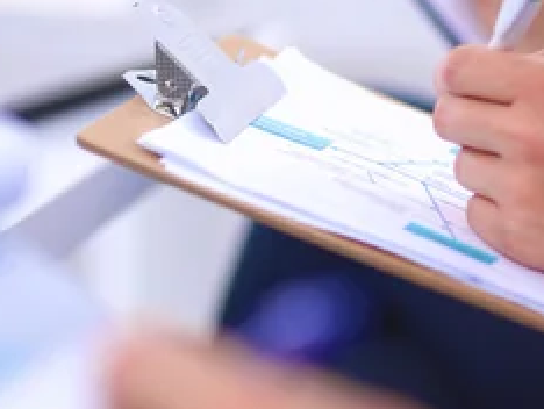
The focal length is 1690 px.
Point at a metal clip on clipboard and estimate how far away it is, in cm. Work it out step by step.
Position in the image: (201, 77)
Endpoints: (136, 8), (263, 115)
Span in pixels = √((263 − 136)² + (115 − 8)²) = 166 px
Physical span ≈ 7.1 cm
Distance = focal length × physical span / span in pixels = 1690 × 7.1 / 166 = 72.3 cm
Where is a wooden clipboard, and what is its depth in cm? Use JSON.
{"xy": [147, 163], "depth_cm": 68.6}
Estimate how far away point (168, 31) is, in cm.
70.9
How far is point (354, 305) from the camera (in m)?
0.978
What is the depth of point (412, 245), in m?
0.669
